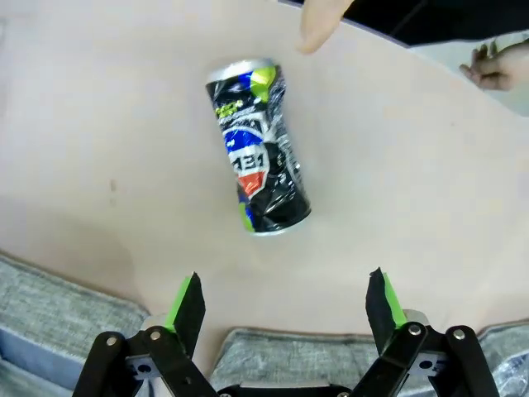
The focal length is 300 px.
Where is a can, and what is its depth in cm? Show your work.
Position in the image: (258, 159)
Edges: (238, 61), (287, 228)
Apparent size = √((287 − 238)² + (228 − 61)²) = 174 px
Real size ≈ 11.0 cm
Distance from the camera = focal length × real size / apparent size = 300 × 11.0 / 174 = 19.0 cm
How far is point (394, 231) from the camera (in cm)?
26.3
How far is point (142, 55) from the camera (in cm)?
19.7
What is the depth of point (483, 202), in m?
0.266
